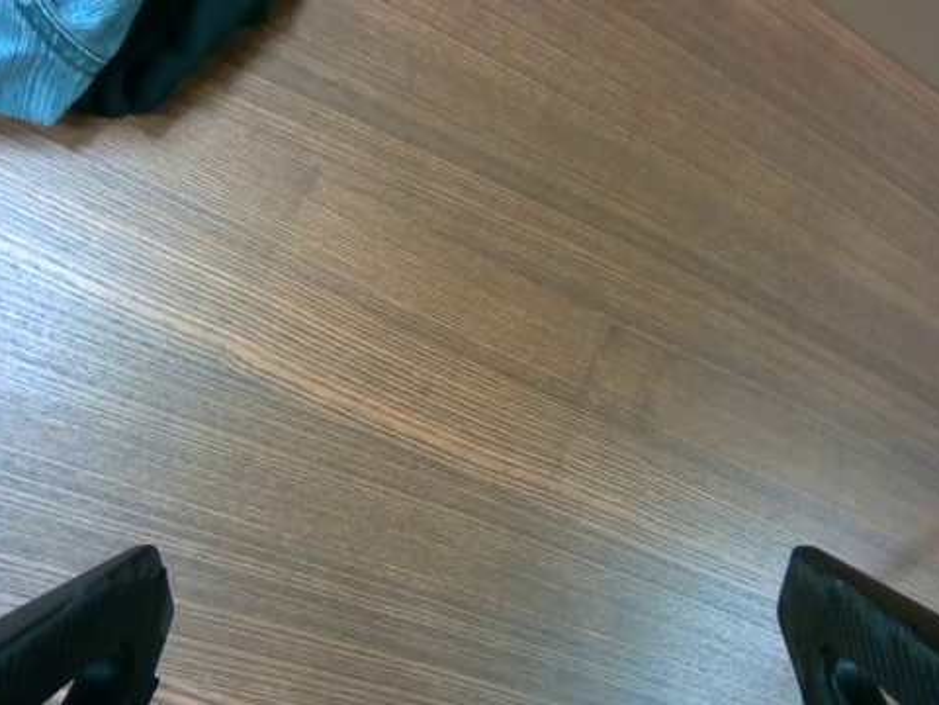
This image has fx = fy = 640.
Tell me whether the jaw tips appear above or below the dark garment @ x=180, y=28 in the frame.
Below.

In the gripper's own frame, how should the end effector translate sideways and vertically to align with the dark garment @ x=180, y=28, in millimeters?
125 millimetres to the left, 78 millimetres up.

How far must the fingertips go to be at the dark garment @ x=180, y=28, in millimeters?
~269 millimetres.

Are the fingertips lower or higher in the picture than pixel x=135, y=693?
Higher.

